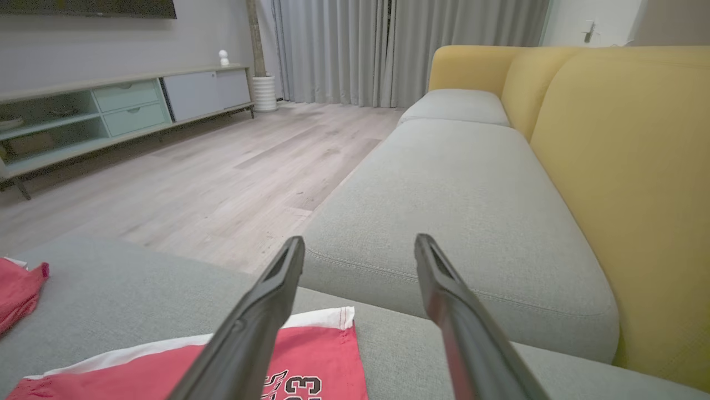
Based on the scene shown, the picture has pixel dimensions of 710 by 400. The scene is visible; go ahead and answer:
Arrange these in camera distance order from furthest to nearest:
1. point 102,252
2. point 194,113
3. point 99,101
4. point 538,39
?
point 538,39
point 194,113
point 99,101
point 102,252

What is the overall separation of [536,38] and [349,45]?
6.272 feet

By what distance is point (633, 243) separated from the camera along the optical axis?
0.431 metres

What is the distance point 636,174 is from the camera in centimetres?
45.9

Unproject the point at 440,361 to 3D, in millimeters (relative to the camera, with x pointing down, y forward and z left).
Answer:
(145, 284, -89)

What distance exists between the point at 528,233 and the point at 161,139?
8.546ft

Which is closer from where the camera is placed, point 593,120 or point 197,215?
point 593,120

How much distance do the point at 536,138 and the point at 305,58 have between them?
3.062 m

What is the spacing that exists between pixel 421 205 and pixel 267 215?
0.843 metres

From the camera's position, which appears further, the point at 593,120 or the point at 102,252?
the point at 593,120

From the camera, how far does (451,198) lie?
59.2 cm

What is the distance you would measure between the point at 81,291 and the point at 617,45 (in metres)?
1.942

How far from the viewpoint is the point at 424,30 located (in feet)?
9.203

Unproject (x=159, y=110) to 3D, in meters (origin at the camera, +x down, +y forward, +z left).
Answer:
(-0.788, 1.896, 1.386)

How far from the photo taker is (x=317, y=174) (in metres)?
1.614

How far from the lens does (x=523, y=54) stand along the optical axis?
171.7cm

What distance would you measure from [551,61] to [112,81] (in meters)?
2.336

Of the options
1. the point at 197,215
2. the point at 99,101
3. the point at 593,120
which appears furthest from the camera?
the point at 99,101

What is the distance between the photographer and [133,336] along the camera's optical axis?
0.296m

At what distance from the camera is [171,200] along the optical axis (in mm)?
1342

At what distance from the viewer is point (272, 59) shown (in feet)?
10.956

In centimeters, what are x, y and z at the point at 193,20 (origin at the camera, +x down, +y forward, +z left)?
(-175.9, 230.9, 141.2)

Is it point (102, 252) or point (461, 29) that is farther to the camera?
point (461, 29)
